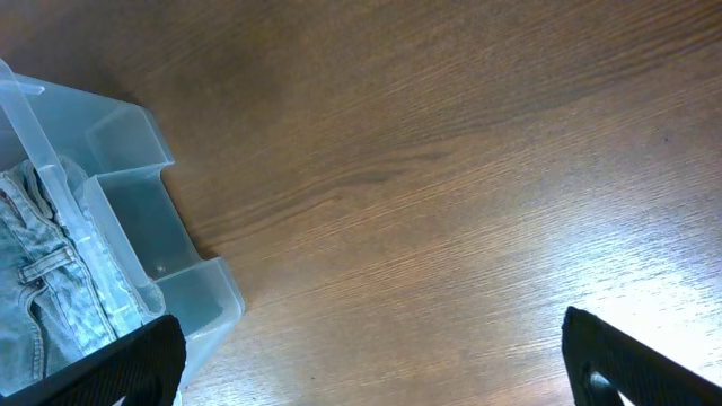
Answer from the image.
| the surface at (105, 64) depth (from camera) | 36.2 centimetres |
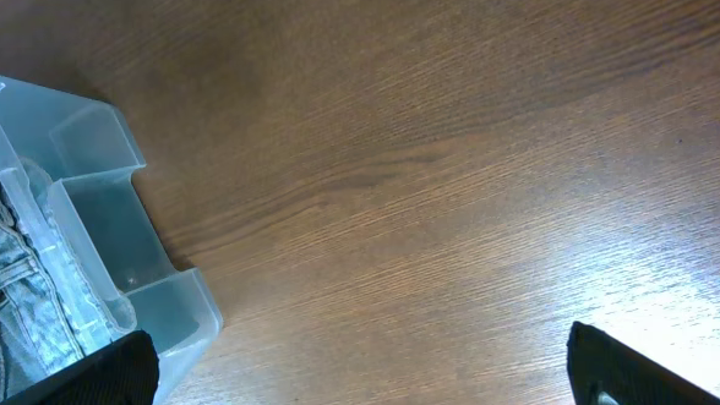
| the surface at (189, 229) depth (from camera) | 35.9 centimetres |
